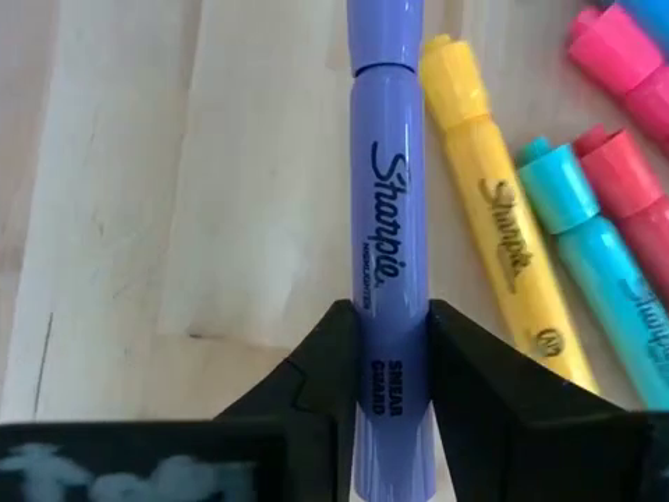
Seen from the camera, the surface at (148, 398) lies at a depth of 149 mm.
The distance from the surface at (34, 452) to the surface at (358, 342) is 64 mm.
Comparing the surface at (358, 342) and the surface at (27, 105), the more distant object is the surface at (27, 105).
